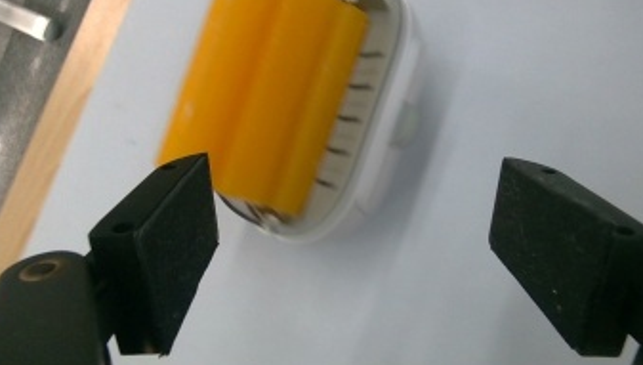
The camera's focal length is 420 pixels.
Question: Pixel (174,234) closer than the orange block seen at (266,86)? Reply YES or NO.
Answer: YES.

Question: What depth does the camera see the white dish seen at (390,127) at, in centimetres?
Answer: 20.0 cm.

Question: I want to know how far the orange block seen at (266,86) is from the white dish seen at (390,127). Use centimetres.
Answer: 6.1 cm.

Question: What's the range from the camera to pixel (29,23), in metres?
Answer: 1.228 m.

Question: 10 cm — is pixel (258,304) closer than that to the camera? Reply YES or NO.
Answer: NO.

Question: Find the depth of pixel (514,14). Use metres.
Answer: 0.226 m.

